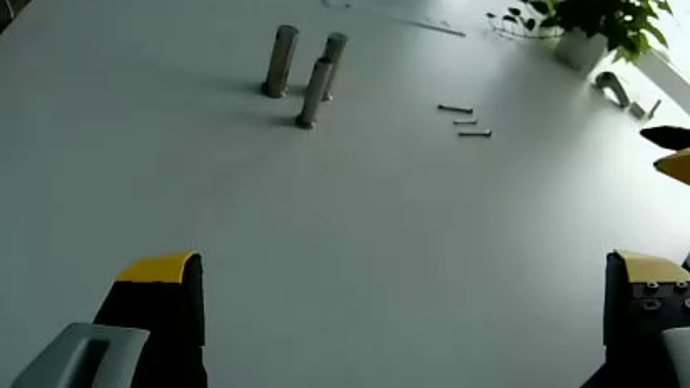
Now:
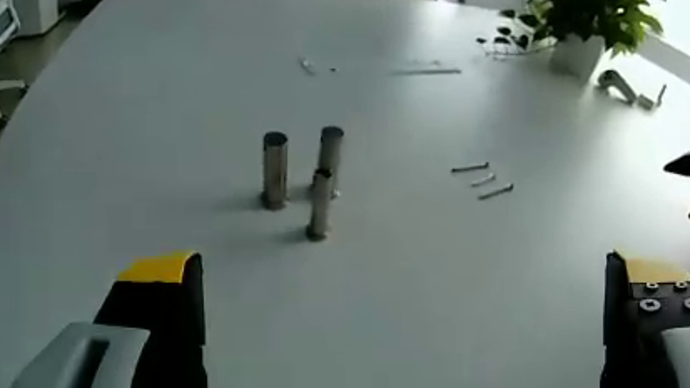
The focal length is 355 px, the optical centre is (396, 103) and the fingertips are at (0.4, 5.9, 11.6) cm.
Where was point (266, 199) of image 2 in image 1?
[266, 88]
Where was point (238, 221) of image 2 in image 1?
[235, 101]
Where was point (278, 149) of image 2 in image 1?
[288, 41]
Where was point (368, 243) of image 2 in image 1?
[350, 142]
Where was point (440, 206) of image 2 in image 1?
[421, 132]
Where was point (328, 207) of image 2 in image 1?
[319, 103]
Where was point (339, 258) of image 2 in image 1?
[322, 147]
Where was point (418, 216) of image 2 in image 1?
[400, 134]
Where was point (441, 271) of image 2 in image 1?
[412, 183]
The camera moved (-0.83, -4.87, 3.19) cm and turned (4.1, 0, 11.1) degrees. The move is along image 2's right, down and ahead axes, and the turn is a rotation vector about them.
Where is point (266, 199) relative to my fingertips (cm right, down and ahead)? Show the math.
Same point in image 1: (266, 88)
Lens distortion: too large to triangulate
Depth by eye ≈ 27.2 cm
Right of the camera ≈ -10.8 cm
Down from the camera ≈ 8.0 cm
Offset = (right, down, depth) - fingertips = (-10.8, 8.0, 27.2) - (0.4, 5.9, 11.6) = (-11.2, 2.1, 15.6) cm
Between the fingers? no
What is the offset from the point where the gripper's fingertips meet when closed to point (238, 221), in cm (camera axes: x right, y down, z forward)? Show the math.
Same point in image 1: (235, 101)
Lens distortion: too large to triangulate
Depth by eye ≈ 25.1 cm
Right of the camera ≈ -12.6 cm
Down from the camera ≈ 9.4 cm
Offset = (right, down, depth) - fingertips = (-12.6, 9.4, 25.1) - (0.4, 5.9, 11.6) = (-13.0, 3.5, 13.5) cm
Between the fingers? no
